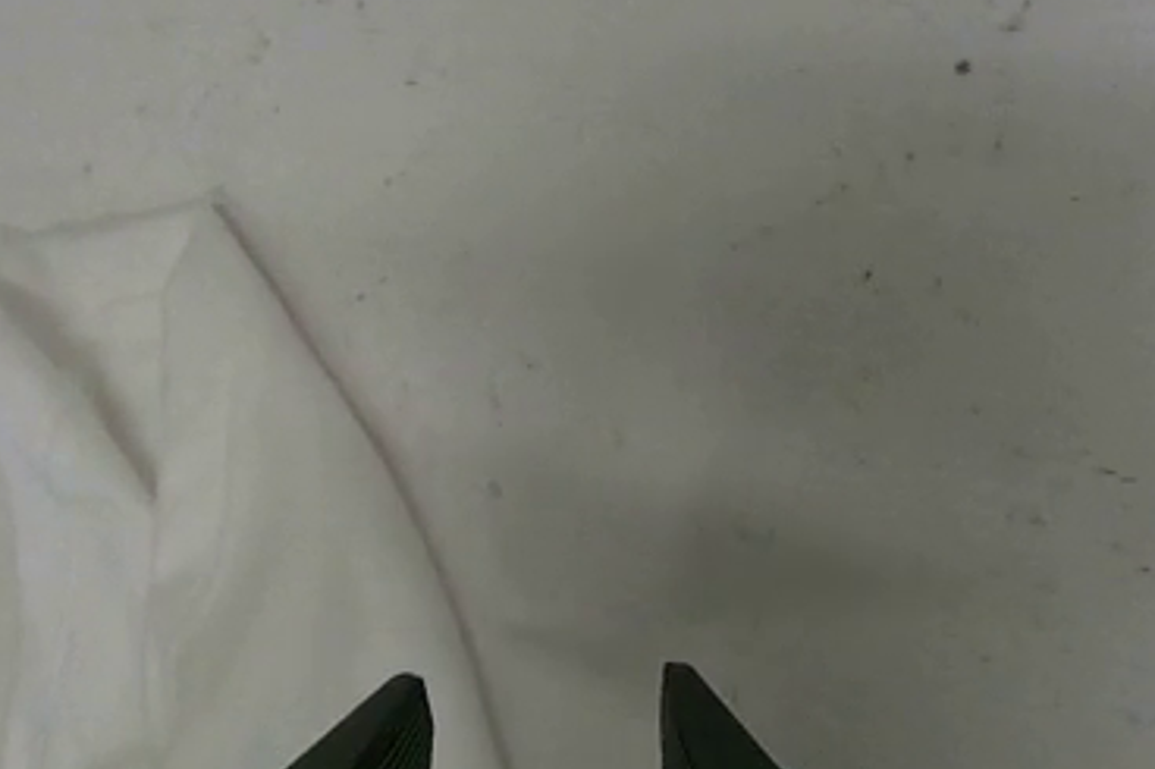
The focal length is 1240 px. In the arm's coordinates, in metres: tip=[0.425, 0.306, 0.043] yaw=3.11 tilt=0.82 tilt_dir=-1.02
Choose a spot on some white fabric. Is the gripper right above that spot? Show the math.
White fabric: at (224, 566)
Going straight down, the gripper lands at: (611, 659)
Offset right in the image ~ -0.069 m
Offset up in the image ~ 0.006 m
Image right, in the arm's axes = (cos(yaw), sin(yaw)) = (cos(3.11), sin(3.11)) = (-1.000, 0.032)
Image up, in the arm's axes = (-sin(yaw), cos(yaw)) = (-0.032, -1.000)
Move = offset right * image right + offset up * image up = -0.069 * (-1.000, 0.032) + 0.006 * (-0.032, -1.000) = (0.069, -0.008) m
Goal = tip + move = (0.425, 0.306) + (0.069, -0.008) = (0.494, 0.298) m
Length of the move = sqrt(0.069**2 + (-0.008)**2) = 0.069 m
Lined up (within 0.02 m)? 0.069 >= 0.02, so no
